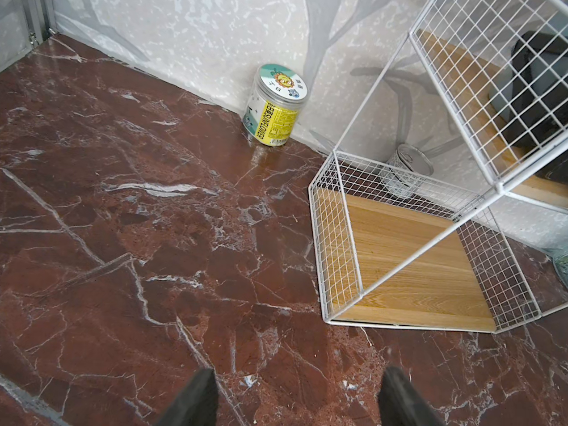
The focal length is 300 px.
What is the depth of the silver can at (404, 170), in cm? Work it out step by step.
Physical size ≈ 9.0 cm
Opposite edges: (387, 189), (421, 153)
Size in the image = sqrt((421 - 387)^2 + (189 - 153)^2) = 50 px
Depth = focal length * physical size / size in the image = 300 * 9.0 / 50 = 54.0 cm
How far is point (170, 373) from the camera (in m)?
0.27
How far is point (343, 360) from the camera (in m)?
0.34
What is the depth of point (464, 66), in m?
0.27
